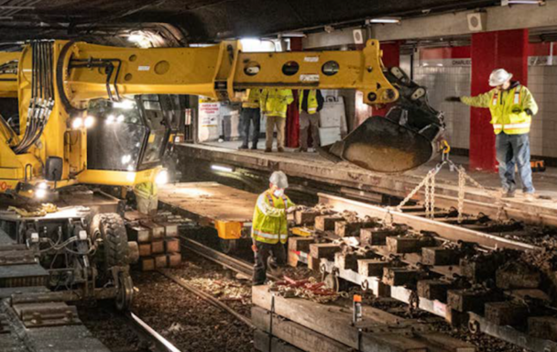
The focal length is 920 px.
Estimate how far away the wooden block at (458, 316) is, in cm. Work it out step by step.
Endpoints: (446, 312), (468, 319)
True span ~ 20.7 cm
Span in pixels = sqrt((468 - 446)**2 + (319 - 312)**2) = 23 px
Depth = focal length * true span / span in pixels = 920 * 20.7 / 23 = 828.0 cm
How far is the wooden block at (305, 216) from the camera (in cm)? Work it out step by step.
Endpoints: (294, 217), (320, 213)
True span ~ 34.5 cm
Span in pixels = sqrt((320 - 294)**2 + (217 - 213)**2) = 26 px
Depth = focal length * true span / span in pixels = 920 * 34.5 / 26 = 1220.8 cm
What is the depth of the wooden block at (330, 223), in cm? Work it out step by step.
Endpoints: (314, 220), (344, 219)
True span ~ 36.5 cm
Span in pixels = sqrt((344 - 314)**2 + (220 - 219)**2) = 30 px
Depth = focal length * true span / span in pixels = 920 * 36.5 / 30 = 1119.3 cm
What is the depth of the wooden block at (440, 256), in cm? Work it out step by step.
Endpoints: (421, 256), (459, 256)
True span ~ 37.5 cm
Span in pixels = 459 - 421 = 38 px
Depth = focal length * true span / span in pixels = 920 * 37.5 / 38 = 907.9 cm
